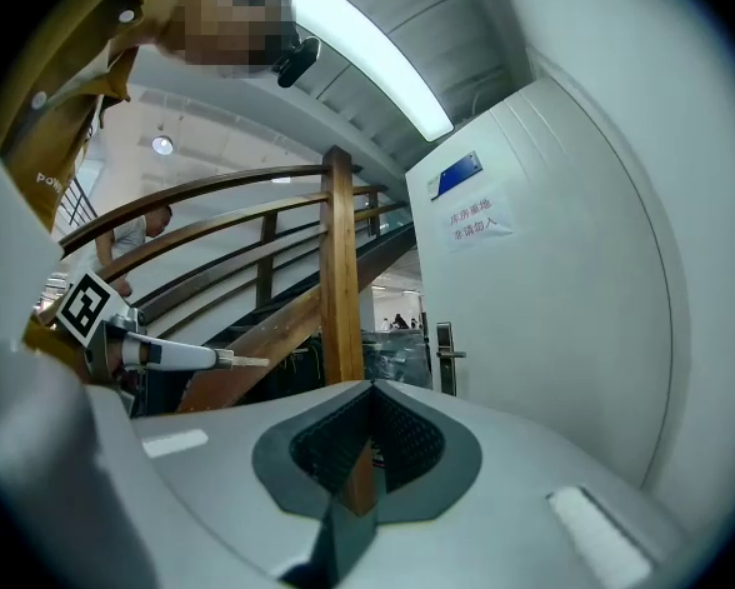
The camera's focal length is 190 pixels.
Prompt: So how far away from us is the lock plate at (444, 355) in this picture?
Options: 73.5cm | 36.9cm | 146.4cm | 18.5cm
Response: 73.5cm

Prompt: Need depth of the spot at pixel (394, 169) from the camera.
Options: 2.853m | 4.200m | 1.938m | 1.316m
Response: 1.316m

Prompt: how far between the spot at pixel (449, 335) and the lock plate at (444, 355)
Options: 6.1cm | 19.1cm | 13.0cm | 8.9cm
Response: 8.9cm

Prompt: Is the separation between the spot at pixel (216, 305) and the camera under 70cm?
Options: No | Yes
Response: No

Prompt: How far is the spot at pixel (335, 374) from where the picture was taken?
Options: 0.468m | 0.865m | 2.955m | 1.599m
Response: 0.865m

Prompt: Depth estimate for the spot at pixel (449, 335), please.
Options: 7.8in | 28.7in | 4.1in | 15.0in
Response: 28.7in

